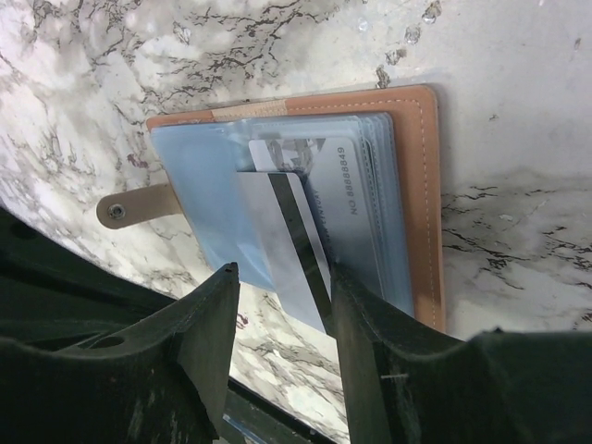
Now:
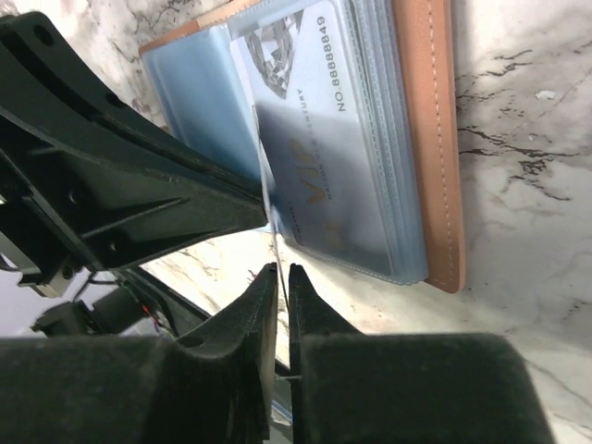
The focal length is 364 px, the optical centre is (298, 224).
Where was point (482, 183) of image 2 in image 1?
[459, 270]
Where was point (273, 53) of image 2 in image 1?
[293, 159]
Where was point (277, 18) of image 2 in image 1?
[300, 137]
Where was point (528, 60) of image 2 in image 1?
[494, 193]
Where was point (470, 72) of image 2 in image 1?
[452, 193]
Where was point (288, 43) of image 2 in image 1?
[308, 157]
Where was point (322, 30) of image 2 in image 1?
[341, 156]
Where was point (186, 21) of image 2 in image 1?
[199, 106]
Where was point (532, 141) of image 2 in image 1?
[496, 246]
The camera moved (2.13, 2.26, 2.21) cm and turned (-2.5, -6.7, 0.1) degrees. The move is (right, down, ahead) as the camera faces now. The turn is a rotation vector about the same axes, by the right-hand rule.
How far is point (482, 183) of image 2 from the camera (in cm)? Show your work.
Same point in image 1: (459, 270)
Lens distortion: small
With the camera's turn undone = (459, 270) rotated by (2.5, 6.7, -0.1) degrees = (512, 256)
Disparity in y = 256 - 183 = 73 px
Pixels from centre = 256 - 224 = 32 px
Depth = (focal length * move down - pixels from centre * move ahead) / disparity = (364 * 2.26 - 32 * 2.21) / 73 = (822.64 - 70.72) / 73 = 751.92 / 73 = 10.3 cm
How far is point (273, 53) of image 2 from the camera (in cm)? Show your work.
Same point in image 1: (293, 159)
Lens distortion: small
With the camera's turn undone = (293, 159) rotated by (2.5, 6.7, -0.1) degrees = (336, 142)
Disparity in y = 142 - 53 = 89 px
Pixels from centre = 142 - 224 = -82 px
Depth = (focal length * move down - pixels from centre * move ahead) / disparity = (364 * 2.26 - (-82) * 2.21) / 89 = (822.64 - (-181.22)) / 89 = 1003.86 / 89 = 11.3 cm
